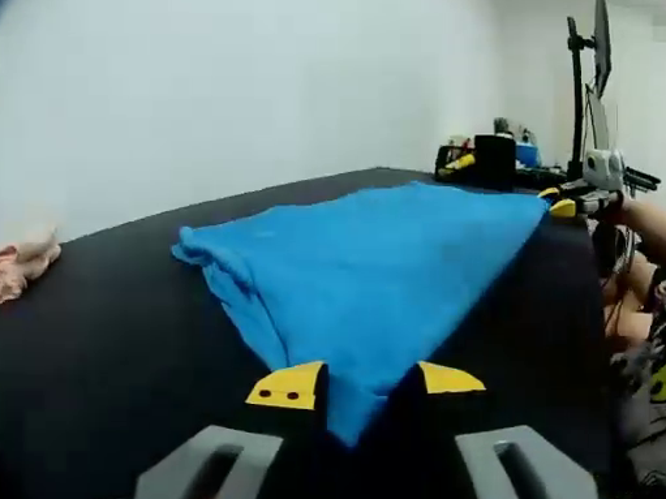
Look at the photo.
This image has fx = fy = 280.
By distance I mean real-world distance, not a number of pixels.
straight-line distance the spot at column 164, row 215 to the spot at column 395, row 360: 53.3 cm.
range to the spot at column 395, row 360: 12.4 cm.
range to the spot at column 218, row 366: 13.8 cm.
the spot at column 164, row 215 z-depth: 48.4 cm.
